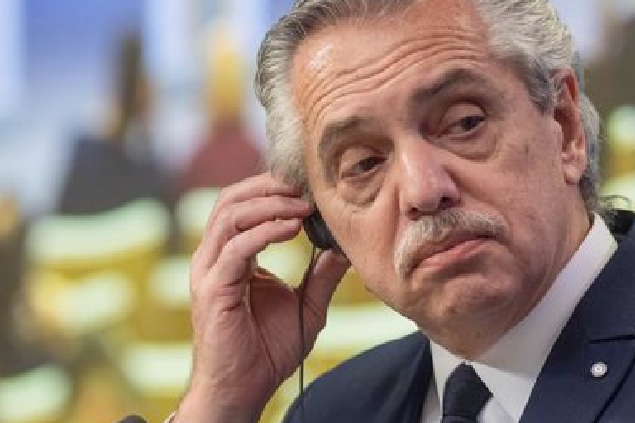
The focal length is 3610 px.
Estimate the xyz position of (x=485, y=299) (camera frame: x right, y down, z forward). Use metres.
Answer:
(0.19, 0.10, 4.12)

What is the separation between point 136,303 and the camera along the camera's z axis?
8037 millimetres

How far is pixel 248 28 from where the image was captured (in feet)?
26.0

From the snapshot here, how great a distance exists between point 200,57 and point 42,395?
843mm

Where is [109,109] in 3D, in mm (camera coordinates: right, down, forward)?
(-463, -227, 8064)

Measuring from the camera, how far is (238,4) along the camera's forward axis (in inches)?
313

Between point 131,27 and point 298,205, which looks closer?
point 298,205

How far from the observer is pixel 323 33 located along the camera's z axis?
442cm

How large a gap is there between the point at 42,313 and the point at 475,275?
4.12 metres

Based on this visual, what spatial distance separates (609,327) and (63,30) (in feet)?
13.5

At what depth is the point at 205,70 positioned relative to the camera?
7.92 meters

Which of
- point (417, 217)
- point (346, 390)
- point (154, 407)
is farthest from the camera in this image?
point (154, 407)

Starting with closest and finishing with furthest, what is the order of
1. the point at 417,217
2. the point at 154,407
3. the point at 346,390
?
1. the point at 417,217
2. the point at 346,390
3. the point at 154,407

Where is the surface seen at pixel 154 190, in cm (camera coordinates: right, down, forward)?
(-36, -5, 800)

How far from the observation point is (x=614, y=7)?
290 inches

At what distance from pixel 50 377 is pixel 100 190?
0.43 meters

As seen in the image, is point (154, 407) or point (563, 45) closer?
point (563, 45)

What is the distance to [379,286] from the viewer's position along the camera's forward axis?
169 inches

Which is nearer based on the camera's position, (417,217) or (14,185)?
(417,217)

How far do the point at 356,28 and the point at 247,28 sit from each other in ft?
11.7

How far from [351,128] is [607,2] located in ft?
10.4

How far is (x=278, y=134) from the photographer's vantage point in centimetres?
462

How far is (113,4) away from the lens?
26.7 feet
